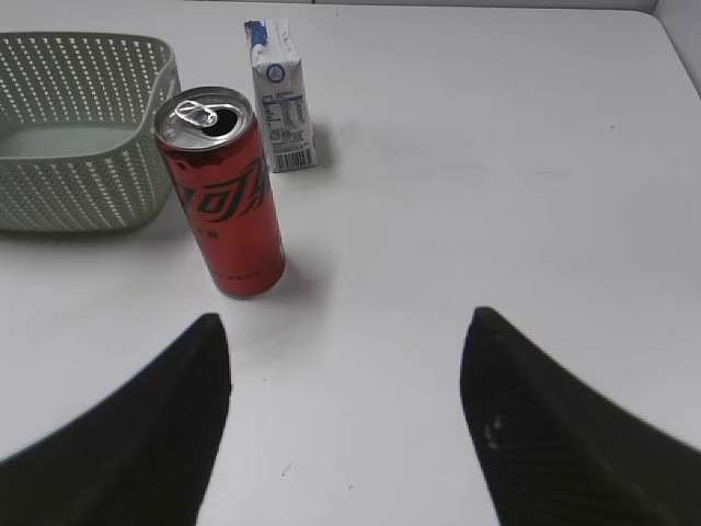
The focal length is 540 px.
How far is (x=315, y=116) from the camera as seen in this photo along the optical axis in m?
0.512

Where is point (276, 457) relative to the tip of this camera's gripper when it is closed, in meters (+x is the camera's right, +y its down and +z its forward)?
(-0.042, 0.097, 0.187)

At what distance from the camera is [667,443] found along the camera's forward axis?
71 millimetres

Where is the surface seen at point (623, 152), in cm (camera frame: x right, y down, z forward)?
(22.9, -7.6, 45.8)

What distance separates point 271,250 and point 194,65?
1.025 feet

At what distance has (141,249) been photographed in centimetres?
41.4

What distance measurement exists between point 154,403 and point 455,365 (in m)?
0.279

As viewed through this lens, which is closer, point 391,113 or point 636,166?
point 636,166

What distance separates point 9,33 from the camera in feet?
1.446

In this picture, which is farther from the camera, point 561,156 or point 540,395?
point 561,156

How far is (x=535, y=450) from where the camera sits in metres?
0.084

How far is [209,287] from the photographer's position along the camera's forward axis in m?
0.388

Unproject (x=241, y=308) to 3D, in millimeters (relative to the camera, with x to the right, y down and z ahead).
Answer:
(-78, 46, 375)

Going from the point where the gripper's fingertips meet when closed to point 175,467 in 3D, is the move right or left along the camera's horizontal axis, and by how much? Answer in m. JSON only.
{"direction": "left", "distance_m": 0.027}

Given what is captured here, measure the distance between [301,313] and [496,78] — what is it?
32.4 centimetres

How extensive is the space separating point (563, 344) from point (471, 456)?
3.83 inches

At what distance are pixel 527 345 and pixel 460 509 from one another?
8.74 inches

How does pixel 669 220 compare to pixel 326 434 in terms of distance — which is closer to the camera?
pixel 326 434

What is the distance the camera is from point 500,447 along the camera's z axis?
0.327 ft

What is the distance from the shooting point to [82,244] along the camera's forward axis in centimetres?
42.0

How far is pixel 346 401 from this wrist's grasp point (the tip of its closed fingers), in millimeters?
218

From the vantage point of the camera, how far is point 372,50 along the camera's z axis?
22.85 inches

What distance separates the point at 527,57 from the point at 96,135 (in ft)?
1.410

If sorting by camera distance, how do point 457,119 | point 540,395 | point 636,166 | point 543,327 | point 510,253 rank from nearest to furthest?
point 540,395 → point 543,327 → point 510,253 → point 636,166 → point 457,119

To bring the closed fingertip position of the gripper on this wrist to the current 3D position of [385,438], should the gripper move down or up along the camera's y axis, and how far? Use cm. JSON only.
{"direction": "down", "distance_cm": 8.8}

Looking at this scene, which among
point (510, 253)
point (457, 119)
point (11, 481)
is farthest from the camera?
point (457, 119)

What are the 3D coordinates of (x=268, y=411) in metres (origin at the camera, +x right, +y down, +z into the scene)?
(-0.051, 0.102, 0.326)
